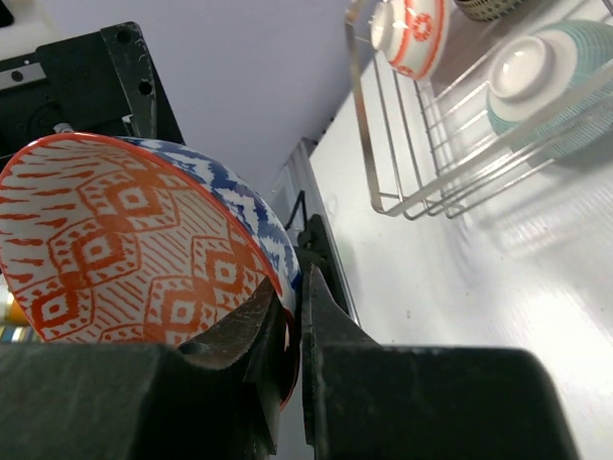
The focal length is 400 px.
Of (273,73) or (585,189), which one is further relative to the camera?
(273,73)

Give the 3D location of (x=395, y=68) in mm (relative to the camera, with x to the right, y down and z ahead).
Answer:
(104, -189, 461)

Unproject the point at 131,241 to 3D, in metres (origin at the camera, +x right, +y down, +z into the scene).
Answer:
(-0.074, 0.005, 0.168)

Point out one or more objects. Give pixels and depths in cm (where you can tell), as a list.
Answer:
- rack (383, 201)
- pale teal bowl (544, 81): 28.5 cm
- red-and-white patterned bowl (413, 26): 41.3 cm

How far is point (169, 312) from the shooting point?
0.176 meters

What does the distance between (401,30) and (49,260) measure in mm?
404

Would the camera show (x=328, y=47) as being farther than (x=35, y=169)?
Yes

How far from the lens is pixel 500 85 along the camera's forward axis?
1.030 ft

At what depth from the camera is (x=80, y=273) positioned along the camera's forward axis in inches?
6.47

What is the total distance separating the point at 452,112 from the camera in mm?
462

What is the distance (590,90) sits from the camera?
0.241 metres

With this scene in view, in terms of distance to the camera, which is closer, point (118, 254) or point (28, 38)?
point (118, 254)

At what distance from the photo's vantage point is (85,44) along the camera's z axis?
0.773ft

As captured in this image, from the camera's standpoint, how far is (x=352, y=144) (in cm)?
64.2

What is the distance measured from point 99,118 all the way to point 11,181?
0.131m

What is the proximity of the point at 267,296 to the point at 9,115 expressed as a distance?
23.1 cm

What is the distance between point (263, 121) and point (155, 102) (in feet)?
1.743

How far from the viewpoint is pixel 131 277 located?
0.173 m
